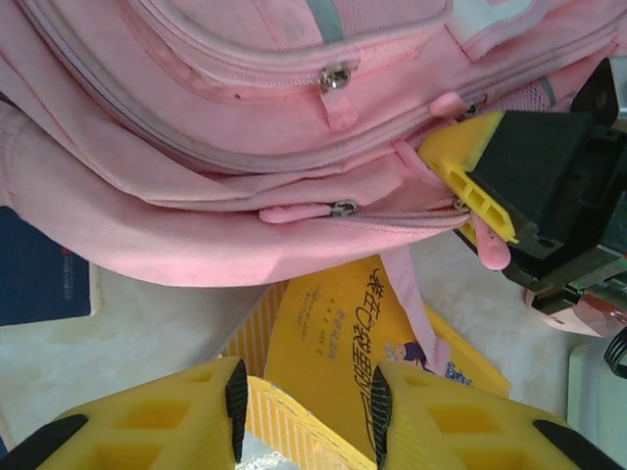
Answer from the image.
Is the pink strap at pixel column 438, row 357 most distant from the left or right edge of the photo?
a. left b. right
a. left
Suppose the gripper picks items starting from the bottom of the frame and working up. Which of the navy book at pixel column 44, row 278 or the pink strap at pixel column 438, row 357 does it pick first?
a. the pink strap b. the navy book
a. the pink strap
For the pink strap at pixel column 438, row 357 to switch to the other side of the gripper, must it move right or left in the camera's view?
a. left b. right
a. left
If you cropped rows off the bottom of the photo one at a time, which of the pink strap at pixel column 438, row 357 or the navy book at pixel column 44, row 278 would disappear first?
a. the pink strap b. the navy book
a. the pink strap
